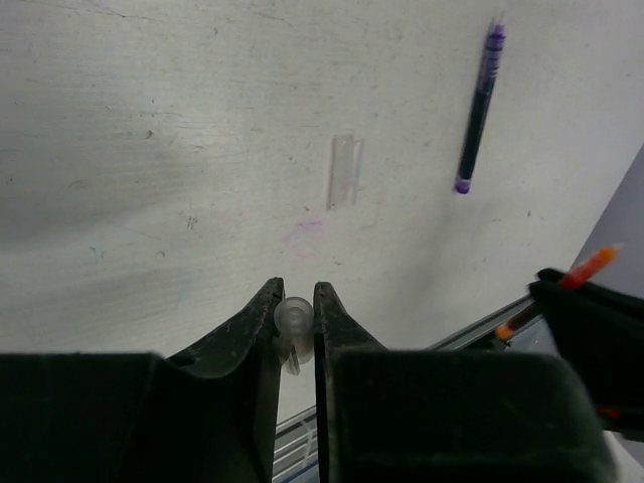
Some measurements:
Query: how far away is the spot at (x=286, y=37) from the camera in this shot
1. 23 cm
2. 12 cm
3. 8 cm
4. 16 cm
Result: 4.
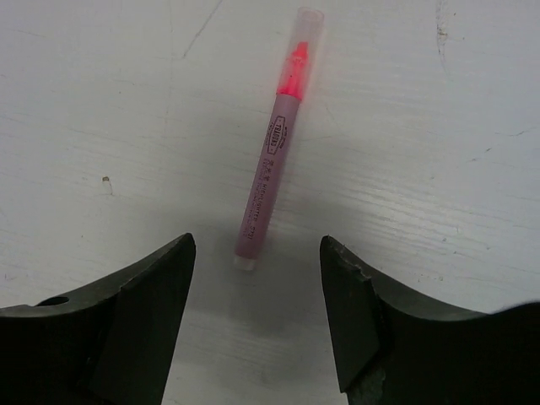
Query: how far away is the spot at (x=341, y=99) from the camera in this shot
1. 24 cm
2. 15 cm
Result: 2.
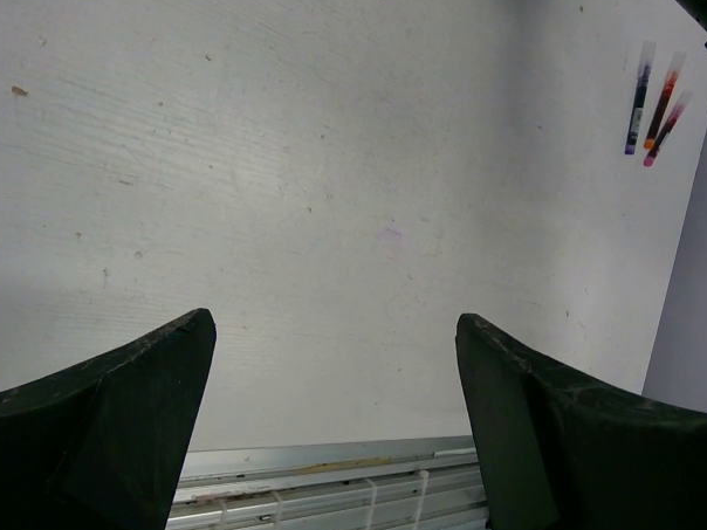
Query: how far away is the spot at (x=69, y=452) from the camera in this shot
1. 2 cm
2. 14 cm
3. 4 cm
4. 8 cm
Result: 4.
